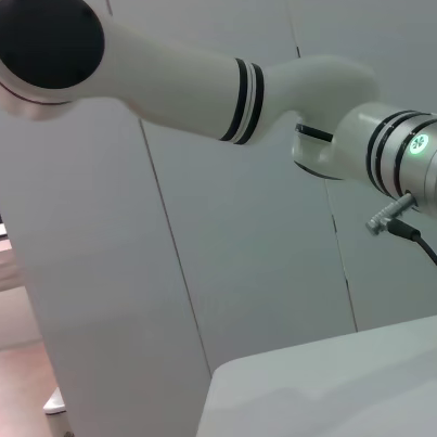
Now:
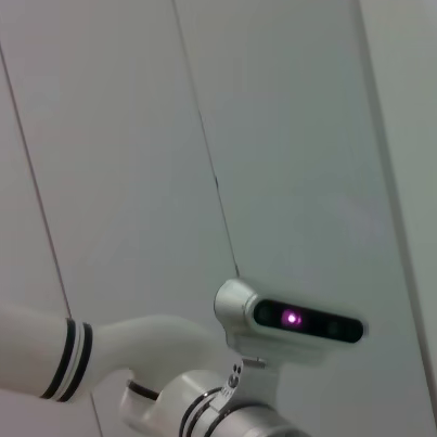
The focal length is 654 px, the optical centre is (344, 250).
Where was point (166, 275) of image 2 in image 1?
hidden
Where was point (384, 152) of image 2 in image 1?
out of view
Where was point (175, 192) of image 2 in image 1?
[254, 50]
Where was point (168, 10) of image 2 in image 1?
out of view
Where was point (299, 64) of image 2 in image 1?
out of view
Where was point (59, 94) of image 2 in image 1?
out of view
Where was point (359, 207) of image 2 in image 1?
out of view
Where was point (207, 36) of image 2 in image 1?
out of view
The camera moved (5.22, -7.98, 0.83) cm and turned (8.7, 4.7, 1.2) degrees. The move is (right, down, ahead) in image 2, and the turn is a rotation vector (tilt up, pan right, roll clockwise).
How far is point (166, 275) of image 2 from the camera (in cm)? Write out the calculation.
Match in image 1: hidden, so can't triangulate
Depth by eye ~ 144.3 cm
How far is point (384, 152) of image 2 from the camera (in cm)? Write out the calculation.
Match in image 1: out of view, so can't triangulate
Depth by eye ~ 142.5 cm
